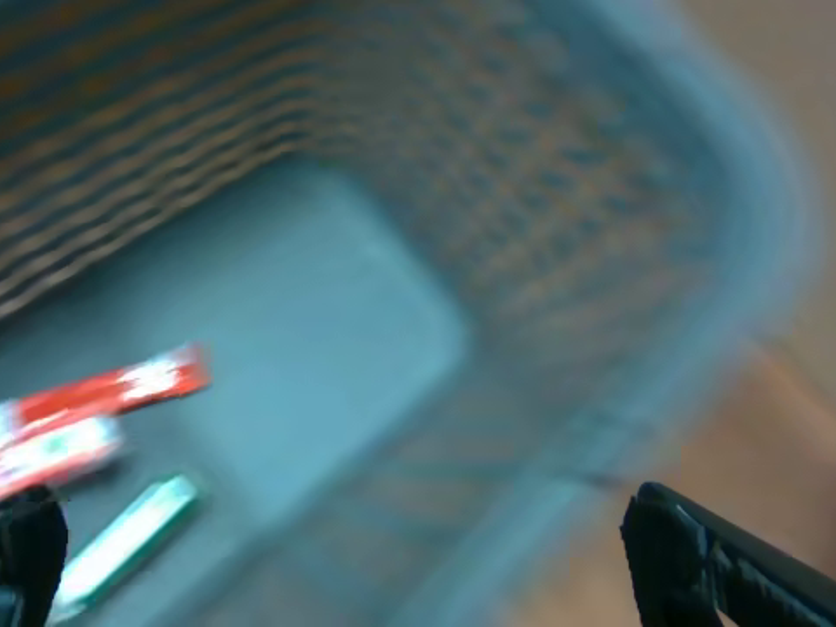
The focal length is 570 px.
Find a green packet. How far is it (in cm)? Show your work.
Pixel: (143, 525)
Edges: (102, 533), (133, 566)
Apparent span = sqrt((133 - 102)**2 + (566 - 533)**2) = 45 px
Physical span ~ 3.0 cm
Distance = focal length * physical span / apparent span = 570 * 3.0 / 45 = 38.0 cm
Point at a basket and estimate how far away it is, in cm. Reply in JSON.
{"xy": [448, 201], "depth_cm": 40.1}
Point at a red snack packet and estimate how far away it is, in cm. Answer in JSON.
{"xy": [166, 377], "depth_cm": 40.8}
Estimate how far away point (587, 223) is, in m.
0.320
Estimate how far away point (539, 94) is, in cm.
29.8
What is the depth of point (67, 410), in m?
0.387
